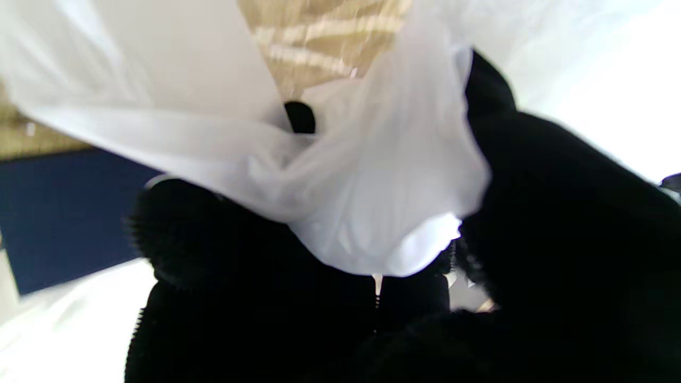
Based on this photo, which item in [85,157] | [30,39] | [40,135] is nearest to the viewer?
[30,39]

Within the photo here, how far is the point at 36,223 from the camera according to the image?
15.4 centimetres

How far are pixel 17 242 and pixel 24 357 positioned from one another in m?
0.410

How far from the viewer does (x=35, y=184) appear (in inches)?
6.20

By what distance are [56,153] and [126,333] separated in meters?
0.432

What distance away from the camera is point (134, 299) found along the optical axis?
48.2 cm

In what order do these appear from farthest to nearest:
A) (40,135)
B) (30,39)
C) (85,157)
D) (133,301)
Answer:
(133,301) → (85,157) → (40,135) → (30,39)

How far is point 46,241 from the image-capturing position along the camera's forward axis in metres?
0.154

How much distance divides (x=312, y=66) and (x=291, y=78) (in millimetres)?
16

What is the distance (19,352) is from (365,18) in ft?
1.952

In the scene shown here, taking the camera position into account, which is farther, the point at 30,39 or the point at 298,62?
the point at 298,62

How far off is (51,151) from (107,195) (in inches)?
1.49

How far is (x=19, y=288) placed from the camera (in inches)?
5.72

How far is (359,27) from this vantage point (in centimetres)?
15.3

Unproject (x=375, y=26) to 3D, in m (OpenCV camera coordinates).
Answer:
(0.024, -0.089, 0.157)

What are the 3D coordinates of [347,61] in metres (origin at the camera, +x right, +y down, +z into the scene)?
(0.011, -0.082, 0.185)

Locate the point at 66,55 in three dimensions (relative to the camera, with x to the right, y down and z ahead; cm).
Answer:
(-9.1, -4.6, 9.8)

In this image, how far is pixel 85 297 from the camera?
1.454 ft

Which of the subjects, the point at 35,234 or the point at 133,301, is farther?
the point at 133,301

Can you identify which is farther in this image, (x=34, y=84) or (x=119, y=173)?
(x=119, y=173)

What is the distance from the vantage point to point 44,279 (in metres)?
0.151

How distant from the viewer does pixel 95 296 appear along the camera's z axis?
1.478ft

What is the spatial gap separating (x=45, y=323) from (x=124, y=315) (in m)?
0.097
